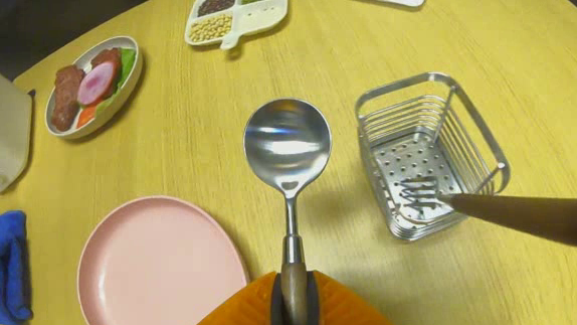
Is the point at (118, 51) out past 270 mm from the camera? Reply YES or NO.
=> YES
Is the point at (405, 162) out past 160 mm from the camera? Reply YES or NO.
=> YES
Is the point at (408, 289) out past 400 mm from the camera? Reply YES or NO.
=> NO
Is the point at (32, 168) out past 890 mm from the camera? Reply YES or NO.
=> NO
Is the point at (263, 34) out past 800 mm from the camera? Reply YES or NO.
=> NO
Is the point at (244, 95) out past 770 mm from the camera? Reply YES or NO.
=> NO
